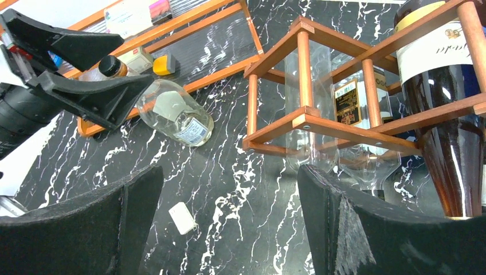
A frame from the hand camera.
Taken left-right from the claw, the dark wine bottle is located twenty-two centimetres right.
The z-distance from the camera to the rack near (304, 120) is twenty-four centimetres.
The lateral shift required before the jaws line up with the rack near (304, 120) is seven centimetres right.
